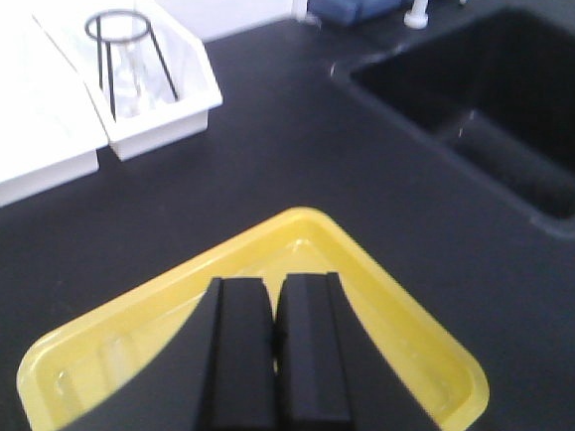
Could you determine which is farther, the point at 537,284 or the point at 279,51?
the point at 279,51

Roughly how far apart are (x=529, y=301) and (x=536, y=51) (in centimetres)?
67.4

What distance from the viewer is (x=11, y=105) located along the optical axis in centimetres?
64.3

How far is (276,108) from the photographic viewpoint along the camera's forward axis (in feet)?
2.341

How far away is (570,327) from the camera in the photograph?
50.6cm

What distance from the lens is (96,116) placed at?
1.802ft

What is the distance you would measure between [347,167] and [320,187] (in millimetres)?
54

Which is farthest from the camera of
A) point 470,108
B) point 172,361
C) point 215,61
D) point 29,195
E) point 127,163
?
point 470,108

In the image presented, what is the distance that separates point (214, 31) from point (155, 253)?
0.472m

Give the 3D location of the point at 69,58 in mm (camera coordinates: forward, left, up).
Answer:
(563, 257, 185)

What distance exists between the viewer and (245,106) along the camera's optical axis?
0.711 m

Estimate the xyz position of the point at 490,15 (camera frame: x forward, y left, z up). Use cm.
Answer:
(96.7, -39.9, 39.5)

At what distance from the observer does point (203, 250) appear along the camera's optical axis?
1.734ft

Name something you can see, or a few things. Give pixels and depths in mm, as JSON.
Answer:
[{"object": "tube", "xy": [114, 354], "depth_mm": 441}, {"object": "tray", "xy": [393, 300], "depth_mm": 473}, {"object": "sink", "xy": [503, 99], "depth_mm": 1068}]

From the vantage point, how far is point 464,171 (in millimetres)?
653

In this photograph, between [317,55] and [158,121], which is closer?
[158,121]

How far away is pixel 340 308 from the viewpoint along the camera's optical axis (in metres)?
0.105

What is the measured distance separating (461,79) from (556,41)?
0.182 metres
